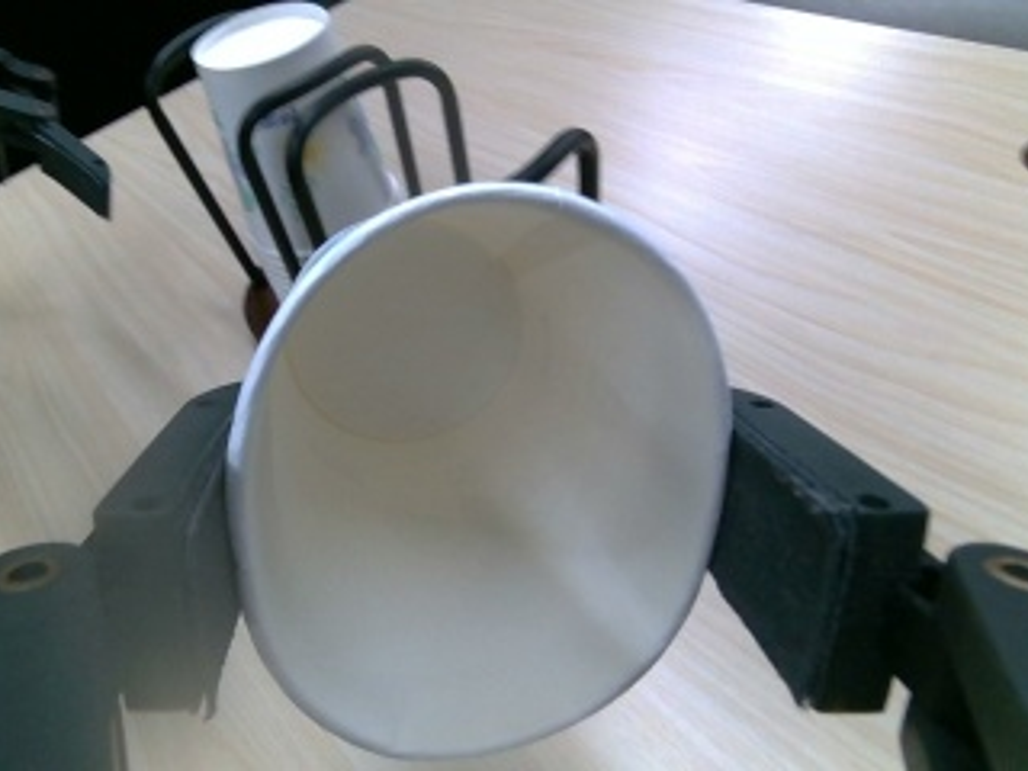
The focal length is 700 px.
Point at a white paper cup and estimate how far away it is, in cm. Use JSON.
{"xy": [480, 438], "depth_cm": 14.4}
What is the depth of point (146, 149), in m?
0.520
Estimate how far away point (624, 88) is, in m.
0.435
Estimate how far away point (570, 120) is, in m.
0.424
